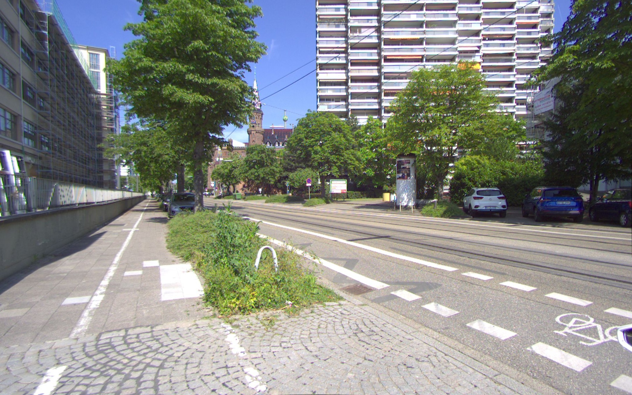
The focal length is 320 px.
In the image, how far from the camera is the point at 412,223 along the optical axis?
45.6 ft

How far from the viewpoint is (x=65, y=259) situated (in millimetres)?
6612

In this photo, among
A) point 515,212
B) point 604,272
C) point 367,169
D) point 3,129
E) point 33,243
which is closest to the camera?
point 604,272

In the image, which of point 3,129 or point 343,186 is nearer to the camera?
point 3,129

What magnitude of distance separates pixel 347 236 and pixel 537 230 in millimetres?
6764

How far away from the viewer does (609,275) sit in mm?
5434

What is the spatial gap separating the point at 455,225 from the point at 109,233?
12.6m

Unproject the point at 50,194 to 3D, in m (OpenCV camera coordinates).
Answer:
(-6.99, -0.13, 8.46)

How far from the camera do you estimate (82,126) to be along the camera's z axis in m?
54.7

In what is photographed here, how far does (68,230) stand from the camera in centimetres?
957

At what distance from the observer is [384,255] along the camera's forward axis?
25.2ft

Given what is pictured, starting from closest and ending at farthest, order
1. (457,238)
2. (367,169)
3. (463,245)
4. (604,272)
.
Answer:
(604,272)
(463,245)
(457,238)
(367,169)

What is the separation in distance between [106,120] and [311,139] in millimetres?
51577

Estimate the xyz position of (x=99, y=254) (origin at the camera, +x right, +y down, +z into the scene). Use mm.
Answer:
(-4941, 1183, 7310)

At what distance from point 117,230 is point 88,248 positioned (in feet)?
13.6

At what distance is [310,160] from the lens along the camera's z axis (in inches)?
1618

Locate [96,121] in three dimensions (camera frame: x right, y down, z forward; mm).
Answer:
(-43107, -14719, 63113)

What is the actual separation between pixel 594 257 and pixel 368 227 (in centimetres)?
687

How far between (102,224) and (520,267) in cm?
1516

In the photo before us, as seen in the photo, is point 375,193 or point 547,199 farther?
point 375,193

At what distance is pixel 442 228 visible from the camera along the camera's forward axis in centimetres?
1191

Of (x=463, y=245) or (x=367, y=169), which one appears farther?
(x=367, y=169)

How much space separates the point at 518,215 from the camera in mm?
17411
